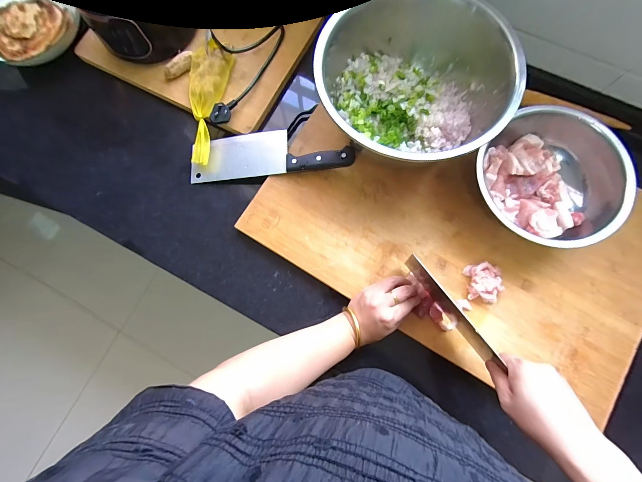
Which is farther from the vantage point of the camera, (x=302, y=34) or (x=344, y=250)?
(x=302, y=34)

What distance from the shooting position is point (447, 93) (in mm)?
471

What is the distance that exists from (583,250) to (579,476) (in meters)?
0.313

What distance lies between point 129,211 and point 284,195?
0.903ft

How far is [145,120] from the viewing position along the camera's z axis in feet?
1.762

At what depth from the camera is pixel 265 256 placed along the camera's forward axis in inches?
18.50

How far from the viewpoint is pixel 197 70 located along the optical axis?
1.631 ft

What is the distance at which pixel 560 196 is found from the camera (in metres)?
0.433

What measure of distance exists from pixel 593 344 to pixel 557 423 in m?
0.225

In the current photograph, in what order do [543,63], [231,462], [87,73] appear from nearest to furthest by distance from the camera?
1. [231,462]
2. [543,63]
3. [87,73]

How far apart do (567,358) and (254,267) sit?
0.478 metres

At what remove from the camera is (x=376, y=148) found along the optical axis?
36.7cm

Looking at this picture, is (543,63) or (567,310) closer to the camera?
(567,310)

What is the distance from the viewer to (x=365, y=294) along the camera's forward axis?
1.314ft

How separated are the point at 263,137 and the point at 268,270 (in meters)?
0.227

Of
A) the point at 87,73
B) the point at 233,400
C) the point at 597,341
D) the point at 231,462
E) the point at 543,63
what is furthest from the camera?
the point at 87,73

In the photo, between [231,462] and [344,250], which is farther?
[344,250]

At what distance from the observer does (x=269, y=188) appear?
0.479 meters

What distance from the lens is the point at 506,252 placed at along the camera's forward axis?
0.439 meters

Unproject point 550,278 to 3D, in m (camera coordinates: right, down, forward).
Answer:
(0.342, 0.055, 0.429)

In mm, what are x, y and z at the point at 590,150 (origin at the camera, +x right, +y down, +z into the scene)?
(410, -137, 439)

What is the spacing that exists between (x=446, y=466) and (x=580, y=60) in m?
0.606

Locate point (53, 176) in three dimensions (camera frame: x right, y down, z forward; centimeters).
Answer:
(-47.5, -11.5, 51.4)
